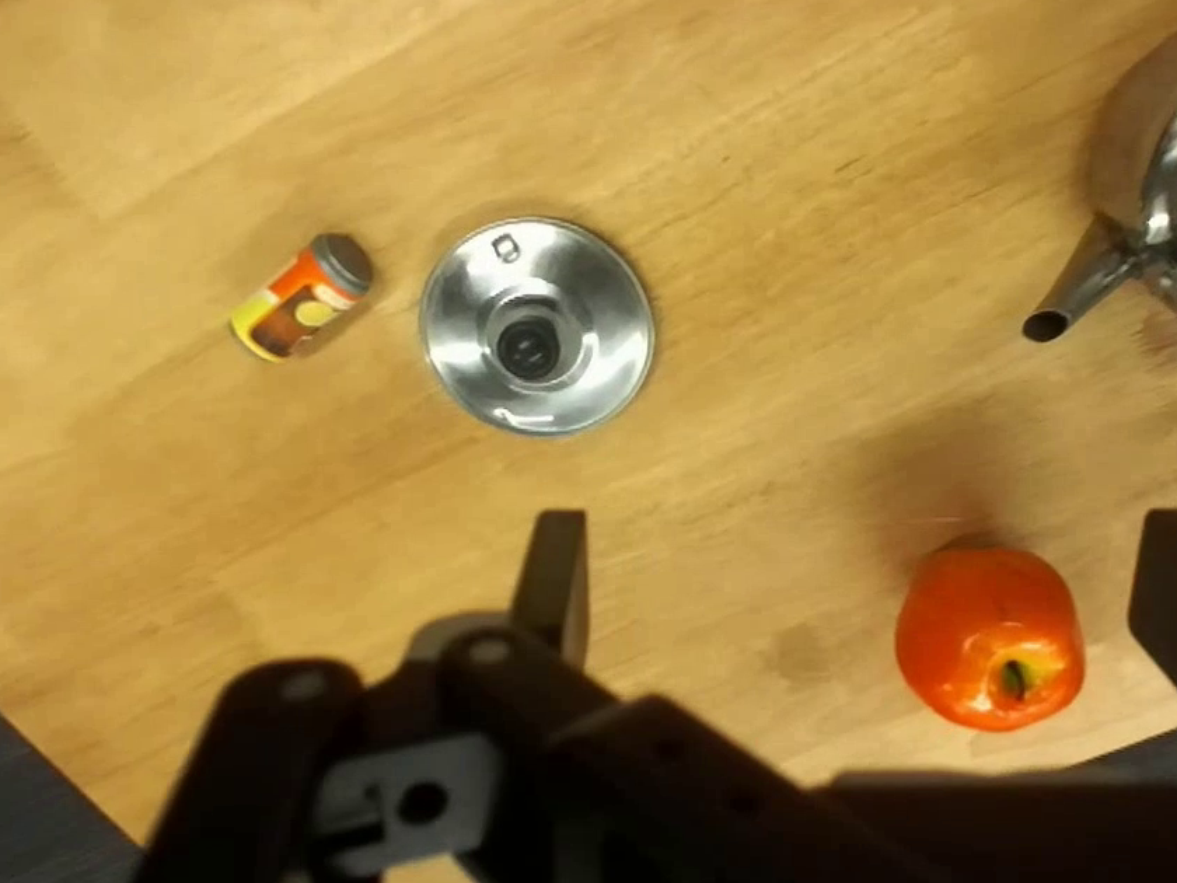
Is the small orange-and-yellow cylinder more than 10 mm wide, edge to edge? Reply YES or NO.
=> YES.
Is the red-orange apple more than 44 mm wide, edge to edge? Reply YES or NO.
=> YES.
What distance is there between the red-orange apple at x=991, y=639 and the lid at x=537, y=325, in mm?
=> About 216 mm.
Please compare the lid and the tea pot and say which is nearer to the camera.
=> The tea pot.
